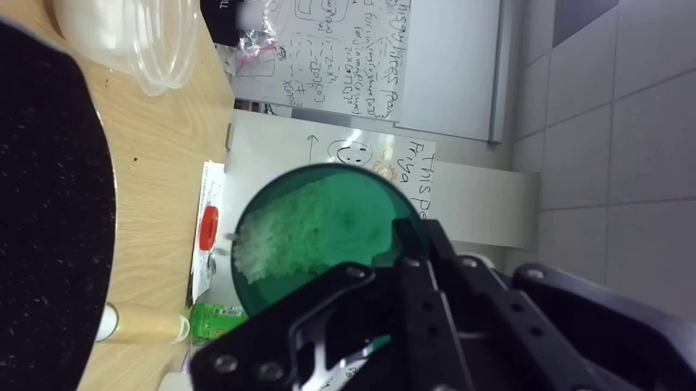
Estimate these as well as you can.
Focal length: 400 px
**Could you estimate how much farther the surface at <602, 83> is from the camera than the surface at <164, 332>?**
286.5 centimeters

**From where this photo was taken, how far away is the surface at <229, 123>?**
95.7 centimeters

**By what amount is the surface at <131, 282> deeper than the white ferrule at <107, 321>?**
23.8 centimeters

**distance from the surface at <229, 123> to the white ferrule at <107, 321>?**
79.8 centimeters

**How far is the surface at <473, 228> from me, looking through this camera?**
393.6 centimeters

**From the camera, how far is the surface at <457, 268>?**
12.5 centimeters

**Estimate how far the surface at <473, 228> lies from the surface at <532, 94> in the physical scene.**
152.8 centimeters

